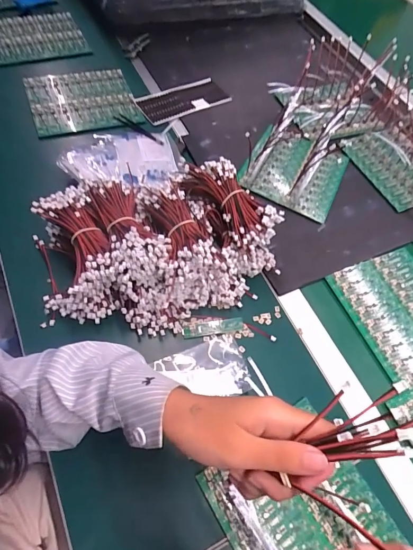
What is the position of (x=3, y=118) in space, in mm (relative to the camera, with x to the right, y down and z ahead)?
(-364, -280, 631)

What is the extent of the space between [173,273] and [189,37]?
70.0 cm

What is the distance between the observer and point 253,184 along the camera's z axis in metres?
0.632

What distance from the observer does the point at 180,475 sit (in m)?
0.400

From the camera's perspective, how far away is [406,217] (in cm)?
65.2

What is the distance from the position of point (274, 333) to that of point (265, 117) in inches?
18.13

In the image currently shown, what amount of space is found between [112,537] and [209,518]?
103mm

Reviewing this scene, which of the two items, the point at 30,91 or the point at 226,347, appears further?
the point at 30,91

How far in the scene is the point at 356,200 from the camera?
2.143 ft

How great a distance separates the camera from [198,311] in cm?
50.8

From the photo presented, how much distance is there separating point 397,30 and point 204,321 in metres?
1.642

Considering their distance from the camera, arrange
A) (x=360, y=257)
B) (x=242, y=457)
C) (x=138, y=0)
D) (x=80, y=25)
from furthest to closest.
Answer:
(x=80, y=25)
(x=138, y=0)
(x=360, y=257)
(x=242, y=457)

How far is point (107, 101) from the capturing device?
0.695m

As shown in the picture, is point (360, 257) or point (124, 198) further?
point (360, 257)

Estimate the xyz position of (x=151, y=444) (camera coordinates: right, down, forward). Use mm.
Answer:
(-39, 120, 250)

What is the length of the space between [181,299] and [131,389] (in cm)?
21.5

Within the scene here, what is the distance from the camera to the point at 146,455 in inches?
16.03

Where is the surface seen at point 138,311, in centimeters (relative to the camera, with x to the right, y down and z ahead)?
(-8.9, 4.8, 46.3)

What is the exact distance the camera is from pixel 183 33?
0.830m

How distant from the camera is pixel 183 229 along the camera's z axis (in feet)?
1.530

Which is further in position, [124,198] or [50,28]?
[50,28]

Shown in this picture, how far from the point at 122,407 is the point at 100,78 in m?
0.691

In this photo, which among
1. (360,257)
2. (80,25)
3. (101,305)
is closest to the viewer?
(101,305)
